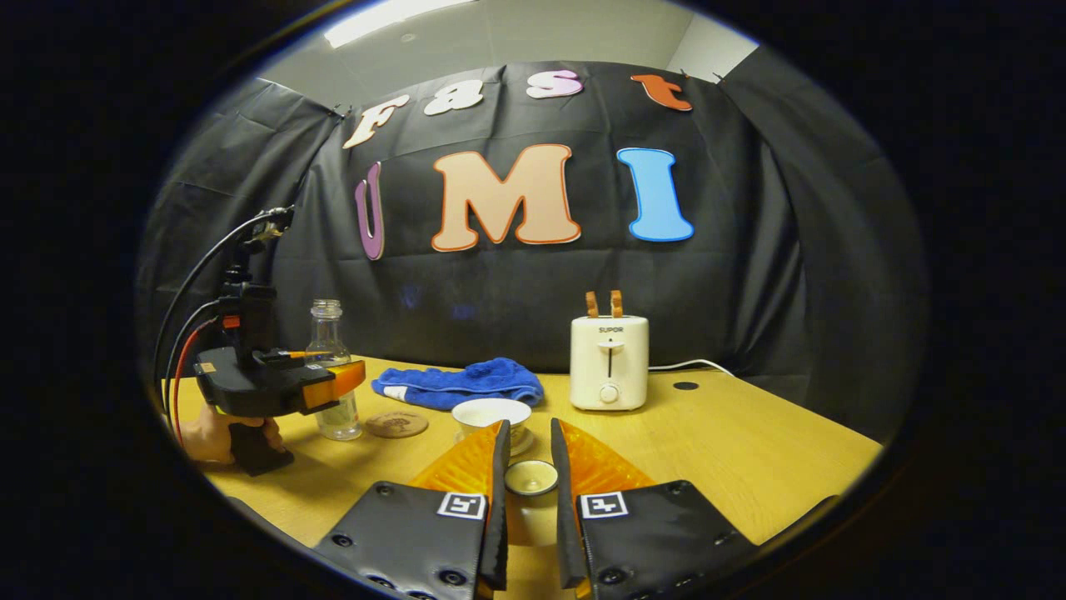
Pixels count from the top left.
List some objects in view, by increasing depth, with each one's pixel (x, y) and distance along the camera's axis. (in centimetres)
1. clear glass bottle: [341, 422], 25.0 cm
2. small cup: [471, 416], 27.7 cm
3. round wooden coaster: [396, 424], 32.7 cm
4. white toaster: [609, 369], 38.9 cm
5. blue towel: [435, 388], 44.5 cm
6. black curtain: [730, 294], 53.5 cm
7. blue letter: [660, 218], 56.9 cm
8. orange letter: [536, 178], 60.5 cm
9. purple letter: [373, 244], 66.5 cm

